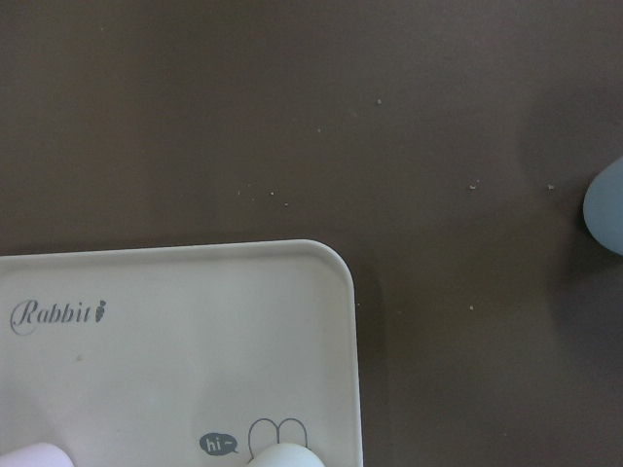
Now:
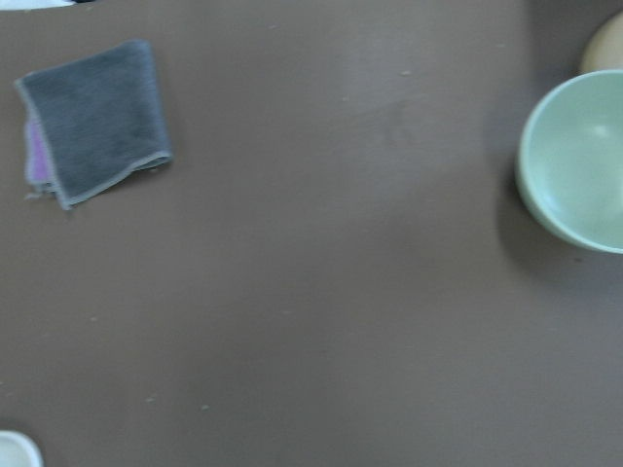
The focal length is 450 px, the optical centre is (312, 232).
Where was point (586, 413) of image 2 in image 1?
out of view
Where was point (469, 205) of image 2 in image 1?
out of view
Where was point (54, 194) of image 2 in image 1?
out of view
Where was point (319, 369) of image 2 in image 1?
out of view
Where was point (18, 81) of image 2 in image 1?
out of view
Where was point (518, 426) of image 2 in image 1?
out of view
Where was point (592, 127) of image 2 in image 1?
out of view
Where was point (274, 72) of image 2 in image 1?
out of view
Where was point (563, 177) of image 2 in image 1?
out of view
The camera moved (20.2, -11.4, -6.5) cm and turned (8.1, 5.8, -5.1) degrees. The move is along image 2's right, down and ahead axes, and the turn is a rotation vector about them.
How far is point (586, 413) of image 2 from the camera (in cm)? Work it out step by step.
Same point in image 1: out of view, so can't triangulate
Estimated depth: about 33.4 cm
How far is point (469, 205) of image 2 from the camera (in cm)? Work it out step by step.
Same point in image 1: out of view, so can't triangulate
Estimated depth: about 36.9 cm
